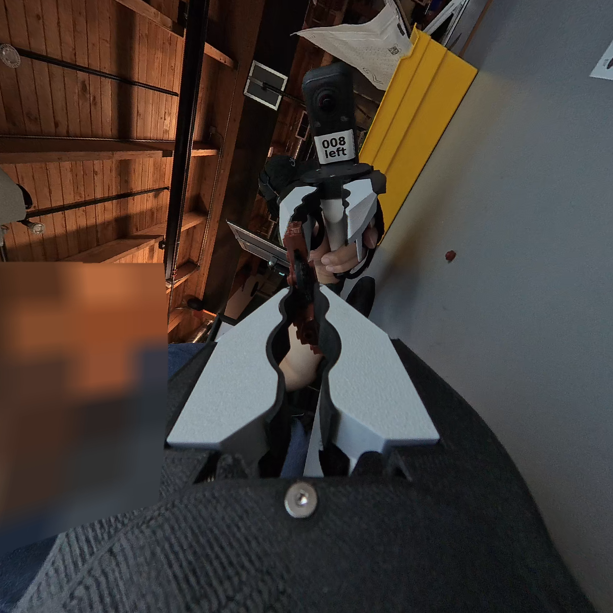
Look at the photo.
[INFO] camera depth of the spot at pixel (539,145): 6.6 inches
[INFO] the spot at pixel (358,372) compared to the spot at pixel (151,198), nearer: the spot at pixel (358,372)
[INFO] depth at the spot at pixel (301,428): 16.9 inches
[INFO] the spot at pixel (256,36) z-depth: 161.4 inches
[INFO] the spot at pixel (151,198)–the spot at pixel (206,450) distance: 198.2 inches
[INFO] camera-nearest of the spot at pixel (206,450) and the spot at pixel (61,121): the spot at pixel (206,450)
